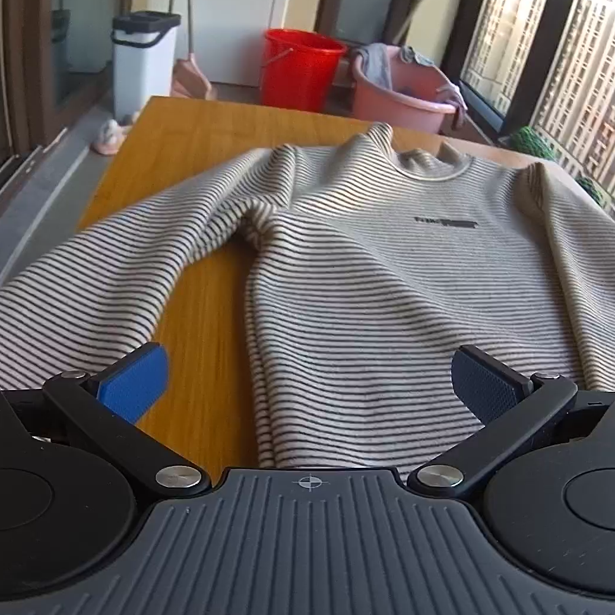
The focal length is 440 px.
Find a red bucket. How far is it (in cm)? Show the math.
Location: (298, 64)
Edges: (261, 65), (334, 74)
Span in the image = √((334 - 261)² + (74 - 65)²) = 74 px
Physical span ≈ 29.6 cm
Distance = focal length · physical span / span in the image = 440 · 29.6 / 74 = 176.0 cm
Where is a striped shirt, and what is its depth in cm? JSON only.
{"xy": [390, 259], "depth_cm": 25.7}
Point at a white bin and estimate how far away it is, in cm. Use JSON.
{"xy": [143, 37], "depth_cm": 126.3}
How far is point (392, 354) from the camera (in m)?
0.205
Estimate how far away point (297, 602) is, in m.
0.040
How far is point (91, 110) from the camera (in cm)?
145.1
